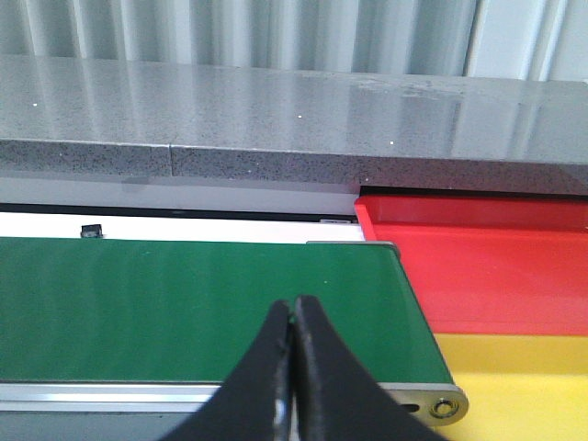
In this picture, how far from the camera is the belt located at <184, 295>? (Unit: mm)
312

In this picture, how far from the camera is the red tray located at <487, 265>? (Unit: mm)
487

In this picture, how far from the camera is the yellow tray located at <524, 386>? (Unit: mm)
337

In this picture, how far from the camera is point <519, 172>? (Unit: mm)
520

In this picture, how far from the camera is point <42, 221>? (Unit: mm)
540

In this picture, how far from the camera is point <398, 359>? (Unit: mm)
265

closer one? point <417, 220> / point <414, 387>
point <414, 387>

